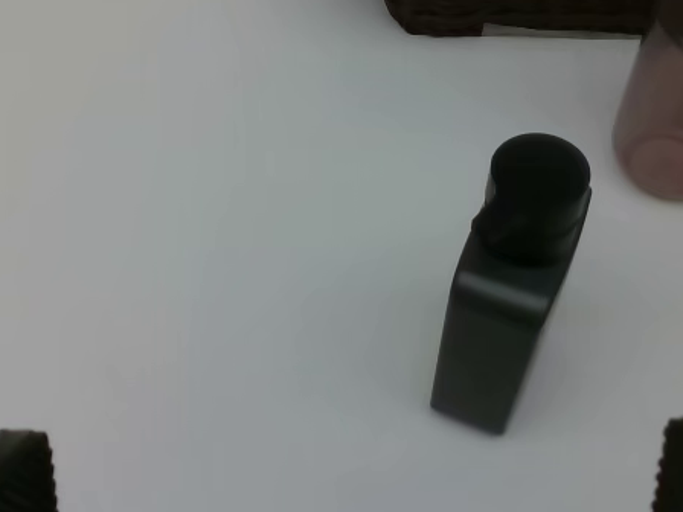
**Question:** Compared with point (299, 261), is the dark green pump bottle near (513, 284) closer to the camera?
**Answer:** Yes

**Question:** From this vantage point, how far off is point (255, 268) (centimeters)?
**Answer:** About 42.6 cm

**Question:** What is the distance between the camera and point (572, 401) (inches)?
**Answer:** About 15.5 in

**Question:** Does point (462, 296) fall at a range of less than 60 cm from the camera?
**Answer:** Yes

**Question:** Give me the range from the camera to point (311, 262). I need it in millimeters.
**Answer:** About 429 mm

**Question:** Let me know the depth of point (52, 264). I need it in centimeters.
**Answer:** About 42.5 cm

